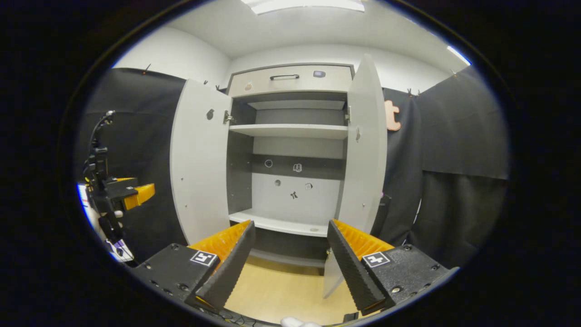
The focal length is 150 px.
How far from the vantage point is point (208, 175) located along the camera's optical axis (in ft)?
1.561

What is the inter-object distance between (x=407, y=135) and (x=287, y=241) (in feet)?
3.917

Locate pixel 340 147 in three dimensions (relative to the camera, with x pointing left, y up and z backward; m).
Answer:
(-0.267, 0.123, -0.766)

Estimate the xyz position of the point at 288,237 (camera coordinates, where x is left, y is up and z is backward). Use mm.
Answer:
(18, -444, -727)

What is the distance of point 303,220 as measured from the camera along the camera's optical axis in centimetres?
83.1

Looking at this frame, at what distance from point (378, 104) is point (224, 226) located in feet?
2.378

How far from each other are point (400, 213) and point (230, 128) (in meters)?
1.302

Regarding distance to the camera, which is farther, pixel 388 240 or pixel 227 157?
pixel 388 240

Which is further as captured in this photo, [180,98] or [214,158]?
[214,158]

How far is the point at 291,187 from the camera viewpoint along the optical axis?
0.839 metres

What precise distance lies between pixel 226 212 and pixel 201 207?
0.156 meters

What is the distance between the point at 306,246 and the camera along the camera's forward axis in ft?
2.342

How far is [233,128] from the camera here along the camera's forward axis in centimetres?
55.1

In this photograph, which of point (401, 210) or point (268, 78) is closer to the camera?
point (268, 78)

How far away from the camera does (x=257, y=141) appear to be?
0.848m

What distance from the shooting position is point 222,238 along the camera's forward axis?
0.333ft

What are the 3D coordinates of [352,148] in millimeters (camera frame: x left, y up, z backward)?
(-178, 61, -401)

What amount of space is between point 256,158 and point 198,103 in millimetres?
532

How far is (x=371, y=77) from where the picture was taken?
0.617 ft

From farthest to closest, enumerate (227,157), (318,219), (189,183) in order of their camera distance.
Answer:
(318,219), (227,157), (189,183)

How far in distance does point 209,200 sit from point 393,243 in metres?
1.386

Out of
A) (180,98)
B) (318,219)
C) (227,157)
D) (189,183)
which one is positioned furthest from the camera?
(318,219)

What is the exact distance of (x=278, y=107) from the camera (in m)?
0.756
